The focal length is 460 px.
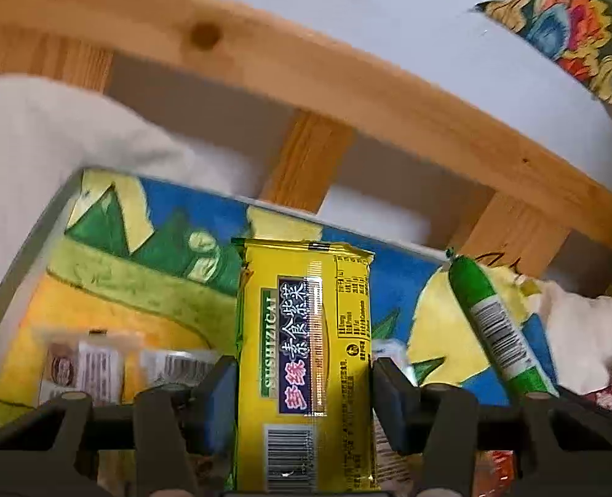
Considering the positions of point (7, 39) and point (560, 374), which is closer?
point (7, 39)

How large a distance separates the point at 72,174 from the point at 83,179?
0.012m

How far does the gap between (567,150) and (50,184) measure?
1.655 ft

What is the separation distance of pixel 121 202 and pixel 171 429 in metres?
0.240

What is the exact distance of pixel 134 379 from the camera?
195mm

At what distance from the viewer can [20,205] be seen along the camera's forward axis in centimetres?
23.5

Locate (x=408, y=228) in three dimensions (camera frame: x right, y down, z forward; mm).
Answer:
(96, -19, 418)

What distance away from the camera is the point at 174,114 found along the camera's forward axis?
324 mm

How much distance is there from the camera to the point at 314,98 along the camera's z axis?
0.321m

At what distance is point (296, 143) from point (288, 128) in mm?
13

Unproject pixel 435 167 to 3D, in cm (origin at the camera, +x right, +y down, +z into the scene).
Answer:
(11.2, -7.1, 38.2)

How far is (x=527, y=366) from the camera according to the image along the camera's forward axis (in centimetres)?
17.0

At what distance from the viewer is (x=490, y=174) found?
1.222ft

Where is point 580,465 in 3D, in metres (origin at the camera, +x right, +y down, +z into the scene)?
(0.046, 0.036, 0.060)

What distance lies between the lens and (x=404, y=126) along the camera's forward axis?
1.119 ft

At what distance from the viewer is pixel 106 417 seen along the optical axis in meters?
0.086

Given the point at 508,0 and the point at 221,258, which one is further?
the point at 508,0

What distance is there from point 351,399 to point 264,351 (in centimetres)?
3.3

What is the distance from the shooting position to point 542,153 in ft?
1.216

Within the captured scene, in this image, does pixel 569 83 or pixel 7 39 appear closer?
pixel 7 39

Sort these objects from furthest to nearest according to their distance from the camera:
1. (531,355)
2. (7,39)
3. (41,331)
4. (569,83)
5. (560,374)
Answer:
1. (569,83)
2. (560,374)
3. (7,39)
4. (41,331)
5. (531,355)

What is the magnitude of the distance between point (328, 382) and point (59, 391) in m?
0.119

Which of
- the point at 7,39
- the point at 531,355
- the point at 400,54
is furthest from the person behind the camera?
the point at 400,54
